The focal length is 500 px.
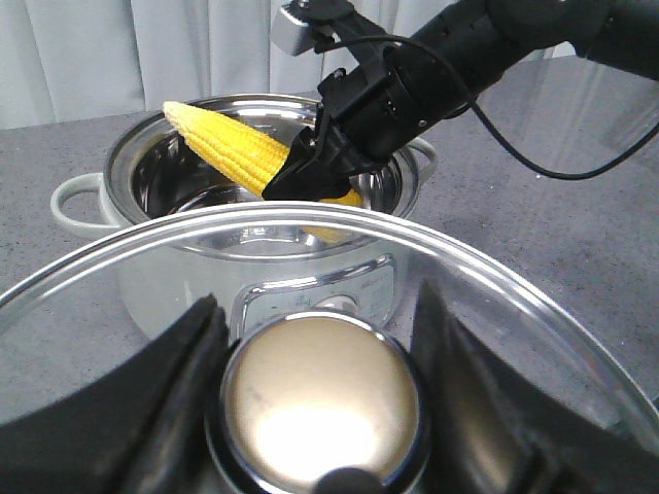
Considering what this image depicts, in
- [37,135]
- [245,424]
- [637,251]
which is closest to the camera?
[245,424]

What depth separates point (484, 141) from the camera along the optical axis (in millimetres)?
744

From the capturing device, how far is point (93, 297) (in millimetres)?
441

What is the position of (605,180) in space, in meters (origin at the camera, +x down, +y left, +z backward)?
(-0.059, -0.369, -0.683)

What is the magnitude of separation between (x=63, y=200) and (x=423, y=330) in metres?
0.32

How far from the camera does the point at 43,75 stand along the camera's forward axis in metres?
0.63

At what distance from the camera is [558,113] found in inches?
33.30

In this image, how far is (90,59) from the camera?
25.46 inches

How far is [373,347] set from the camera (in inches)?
3.94

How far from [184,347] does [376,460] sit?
3.9 cm

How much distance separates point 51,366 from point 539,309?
0.36 m

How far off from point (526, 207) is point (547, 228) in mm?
44

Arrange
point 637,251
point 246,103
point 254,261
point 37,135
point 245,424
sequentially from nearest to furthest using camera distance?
point 245,424 → point 254,261 → point 246,103 → point 637,251 → point 37,135

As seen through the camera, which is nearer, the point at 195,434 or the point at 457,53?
the point at 195,434

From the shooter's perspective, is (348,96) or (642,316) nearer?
(348,96)

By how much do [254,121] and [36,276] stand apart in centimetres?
34.5

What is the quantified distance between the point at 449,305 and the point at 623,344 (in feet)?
0.52

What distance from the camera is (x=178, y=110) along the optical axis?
41.1cm

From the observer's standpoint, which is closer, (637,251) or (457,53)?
(457,53)

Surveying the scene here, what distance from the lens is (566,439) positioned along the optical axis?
6.9 centimetres

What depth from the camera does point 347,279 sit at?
0.32 m

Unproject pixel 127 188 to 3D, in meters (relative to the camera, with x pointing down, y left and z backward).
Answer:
(-0.025, 0.142, -0.355)

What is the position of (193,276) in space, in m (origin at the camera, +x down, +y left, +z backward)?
(0.032, 0.084, -0.307)
